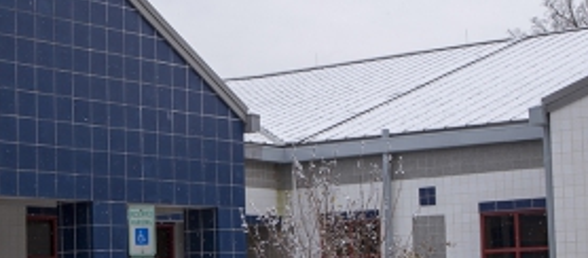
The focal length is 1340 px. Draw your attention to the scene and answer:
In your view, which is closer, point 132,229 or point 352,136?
point 132,229

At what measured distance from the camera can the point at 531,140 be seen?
28303 millimetres

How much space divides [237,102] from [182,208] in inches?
93.3

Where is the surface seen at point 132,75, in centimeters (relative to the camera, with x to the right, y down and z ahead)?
(-293, -98, 2424)

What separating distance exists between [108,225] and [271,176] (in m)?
9.09

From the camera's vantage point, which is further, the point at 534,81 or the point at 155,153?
the point at 534,81

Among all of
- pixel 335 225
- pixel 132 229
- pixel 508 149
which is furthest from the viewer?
pixel 508 149

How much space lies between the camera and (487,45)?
124 ft

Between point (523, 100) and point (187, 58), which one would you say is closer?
point (187, 58)

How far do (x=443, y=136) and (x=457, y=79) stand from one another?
17.4 feet

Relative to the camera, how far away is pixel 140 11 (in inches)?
965

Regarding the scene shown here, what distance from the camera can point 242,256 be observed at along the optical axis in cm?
2626

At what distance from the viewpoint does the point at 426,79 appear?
35.6 metres

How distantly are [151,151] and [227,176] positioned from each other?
2251 mm

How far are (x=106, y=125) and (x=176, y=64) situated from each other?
2.29m

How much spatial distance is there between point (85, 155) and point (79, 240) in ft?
4.93

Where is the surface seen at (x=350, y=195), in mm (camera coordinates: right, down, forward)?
(1268, 1513, 30581)

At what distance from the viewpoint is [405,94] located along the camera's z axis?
3435 cm

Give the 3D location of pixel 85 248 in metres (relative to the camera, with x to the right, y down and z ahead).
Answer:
(-3.61, 2.07, 23.13)

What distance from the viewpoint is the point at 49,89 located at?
73.8 feet

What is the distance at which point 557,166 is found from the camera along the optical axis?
2680 cm

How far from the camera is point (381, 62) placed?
1560 inches

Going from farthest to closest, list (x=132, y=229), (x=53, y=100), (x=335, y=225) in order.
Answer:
(x=53, y=100), (x=335, y=225), (x=132, y=229)
